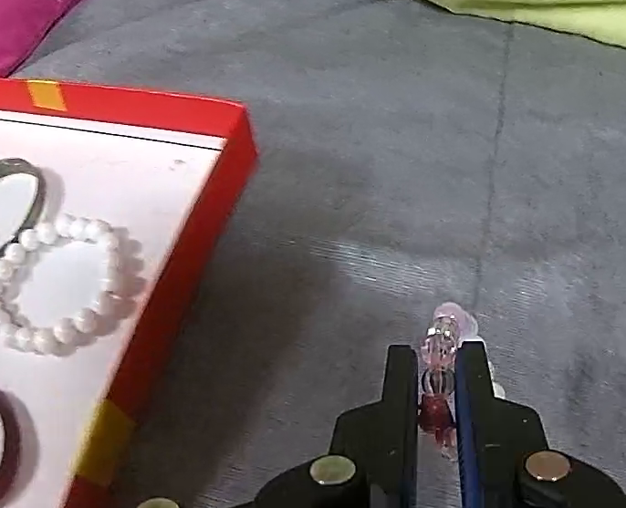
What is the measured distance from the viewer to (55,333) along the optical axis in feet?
0.636

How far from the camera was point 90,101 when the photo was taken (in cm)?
25.4

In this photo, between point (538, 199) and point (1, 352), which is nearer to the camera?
point (1, 352)

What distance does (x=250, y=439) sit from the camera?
18.2 cm

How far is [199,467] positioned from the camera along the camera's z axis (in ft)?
0.580

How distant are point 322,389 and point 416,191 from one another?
4.05 inches

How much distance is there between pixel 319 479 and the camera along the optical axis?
80mm

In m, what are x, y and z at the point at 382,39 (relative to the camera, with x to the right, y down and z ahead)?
(0.039, -0.130, 0.322)

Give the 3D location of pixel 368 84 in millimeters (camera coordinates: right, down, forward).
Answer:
(28, -92, 296)

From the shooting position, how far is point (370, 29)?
0.330 m

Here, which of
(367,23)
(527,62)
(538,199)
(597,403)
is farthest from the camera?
(367,23)

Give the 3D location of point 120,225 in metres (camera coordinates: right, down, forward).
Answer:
(-0.083, -0.011, 0.230)

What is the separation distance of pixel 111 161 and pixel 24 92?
3.03 inches

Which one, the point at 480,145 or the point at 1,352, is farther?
the point at 480,145

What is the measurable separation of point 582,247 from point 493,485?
0.564 feet

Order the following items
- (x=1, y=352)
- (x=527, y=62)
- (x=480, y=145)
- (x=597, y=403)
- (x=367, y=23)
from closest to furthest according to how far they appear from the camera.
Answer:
(x=597, y=403) → (x=1, y=352) → (x=480, y=145) → (x=527, y=62) → (x=367, y=23)

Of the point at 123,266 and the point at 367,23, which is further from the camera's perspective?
the point at 367,23

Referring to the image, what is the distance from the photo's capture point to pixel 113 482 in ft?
0.555

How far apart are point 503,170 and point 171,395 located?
0.579ft

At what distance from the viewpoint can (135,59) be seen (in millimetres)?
326

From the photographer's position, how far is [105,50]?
322 millimetres

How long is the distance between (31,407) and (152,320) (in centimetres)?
6.4

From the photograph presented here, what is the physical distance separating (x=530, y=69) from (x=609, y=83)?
5.0 centimetres
